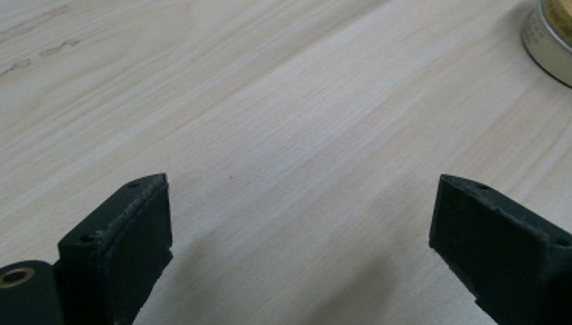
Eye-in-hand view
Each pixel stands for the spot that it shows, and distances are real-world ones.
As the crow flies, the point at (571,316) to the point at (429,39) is 14.4 centimeters.
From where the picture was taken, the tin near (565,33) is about 15.3 centimeters away.
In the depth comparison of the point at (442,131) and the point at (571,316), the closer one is the point at (571,316).
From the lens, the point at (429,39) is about 17.3 centimeters away.
